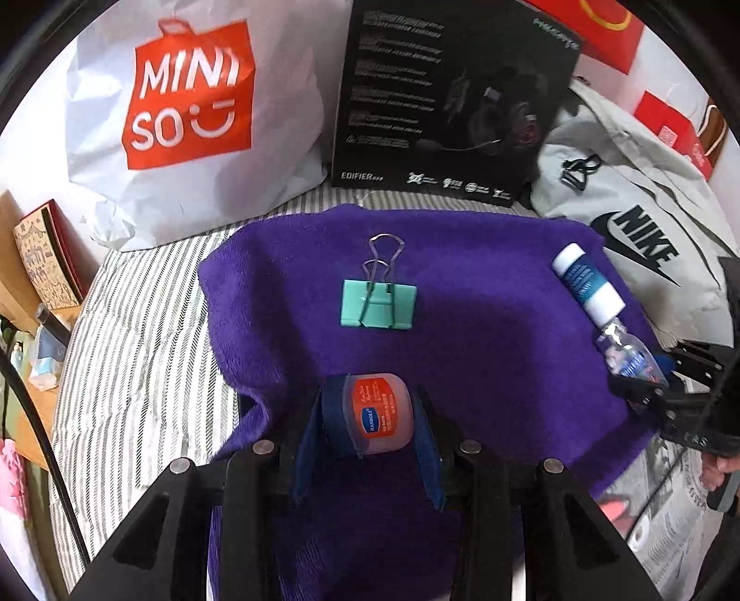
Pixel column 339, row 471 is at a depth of 12 centimeters.
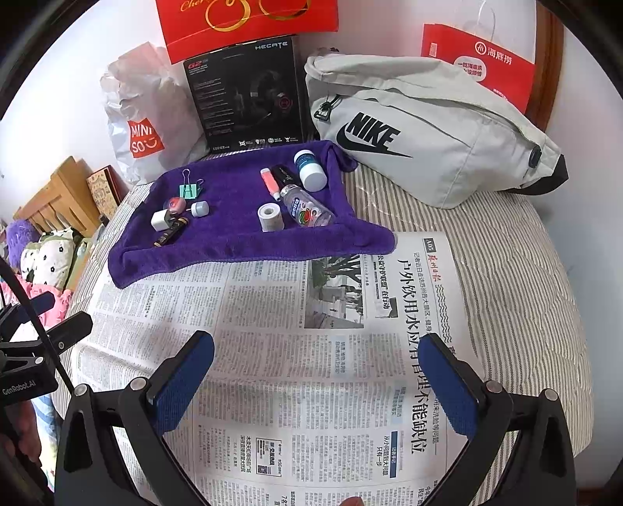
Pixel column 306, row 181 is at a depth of 32 centimeters.
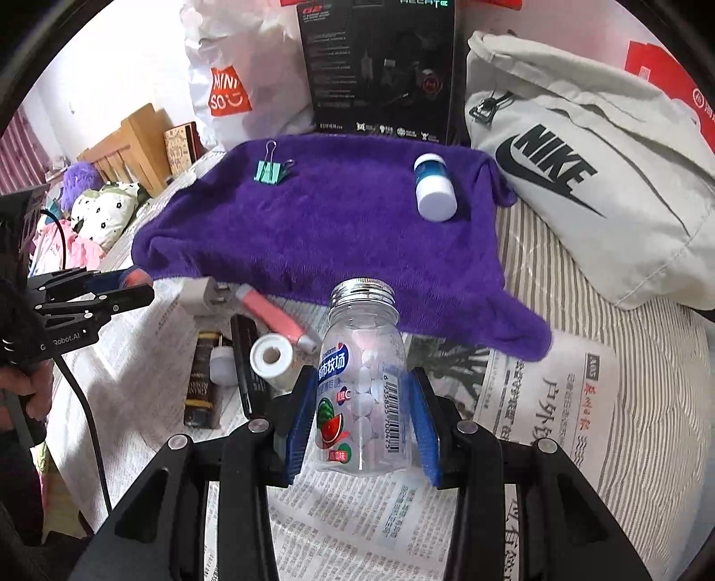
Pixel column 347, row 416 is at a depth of 9 centimeters.
